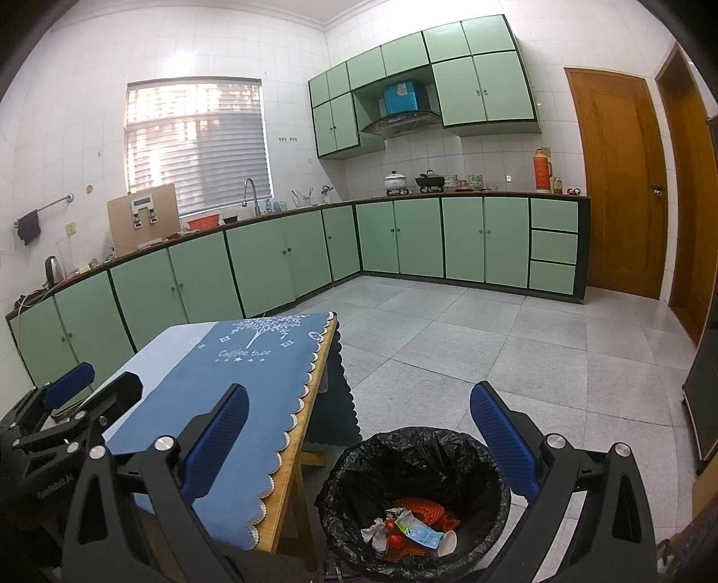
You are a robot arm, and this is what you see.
- i need the depth for the point at column 374, row 78
- 2.010 m
- Which is farther away in this picture, the wooden folding table located at column 301, row 415 or the point at column 543, row 314?
- The point at column 543, row 314
